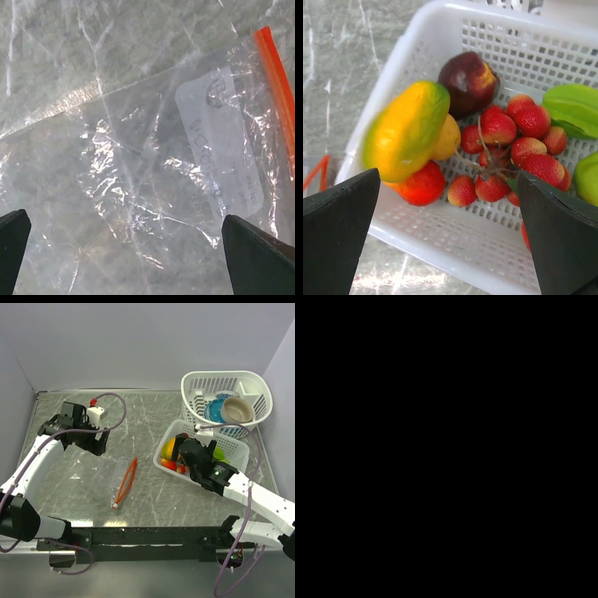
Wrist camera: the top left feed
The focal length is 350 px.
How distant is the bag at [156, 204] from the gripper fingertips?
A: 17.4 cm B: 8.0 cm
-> A
